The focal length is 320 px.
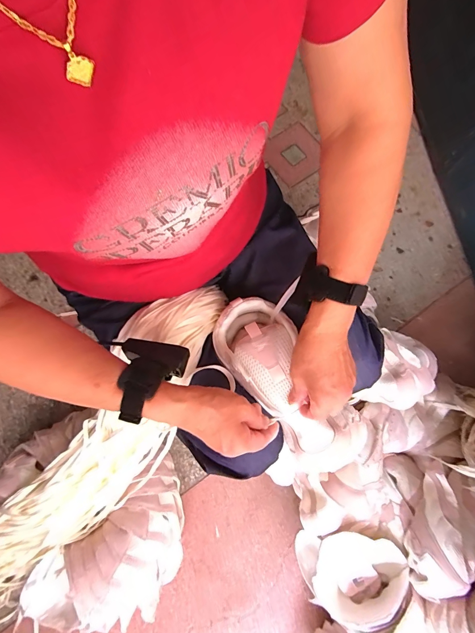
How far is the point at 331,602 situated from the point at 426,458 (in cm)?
35.0

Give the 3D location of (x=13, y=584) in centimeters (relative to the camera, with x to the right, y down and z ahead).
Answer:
(-52.0, 62.2, 73.4)

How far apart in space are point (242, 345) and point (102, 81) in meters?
0.299

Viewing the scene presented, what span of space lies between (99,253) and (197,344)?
0.207 m

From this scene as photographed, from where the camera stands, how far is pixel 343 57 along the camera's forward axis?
0.738ft

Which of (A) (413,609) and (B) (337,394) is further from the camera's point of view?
(A) (413,609)

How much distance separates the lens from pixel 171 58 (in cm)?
15.4

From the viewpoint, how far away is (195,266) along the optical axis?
37.2 cm

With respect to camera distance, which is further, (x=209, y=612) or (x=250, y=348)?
(x=209, y=612)

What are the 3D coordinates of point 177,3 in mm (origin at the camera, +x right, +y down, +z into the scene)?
(-27, -140, 142)

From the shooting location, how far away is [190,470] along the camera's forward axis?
2.636 feet

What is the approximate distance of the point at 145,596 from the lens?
0.640 metres

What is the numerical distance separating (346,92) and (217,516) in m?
0.863

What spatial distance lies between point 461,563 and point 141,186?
2.491ft

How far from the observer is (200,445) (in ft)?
1.447

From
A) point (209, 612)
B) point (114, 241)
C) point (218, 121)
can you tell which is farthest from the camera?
point (209, 612)

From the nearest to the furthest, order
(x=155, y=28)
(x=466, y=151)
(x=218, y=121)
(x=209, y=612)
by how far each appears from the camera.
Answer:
(x=155, y=28)
(x=218, y=121)
(x=209, y=612)
(x=466, y=151)

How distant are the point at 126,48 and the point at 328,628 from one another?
39.27 inches

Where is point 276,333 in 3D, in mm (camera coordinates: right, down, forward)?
(50, 22, 405)

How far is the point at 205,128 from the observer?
0.183m

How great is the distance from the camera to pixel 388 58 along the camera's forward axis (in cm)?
22.9

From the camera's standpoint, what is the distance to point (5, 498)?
0.648 metres

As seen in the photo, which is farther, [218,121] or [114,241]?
[114,241]
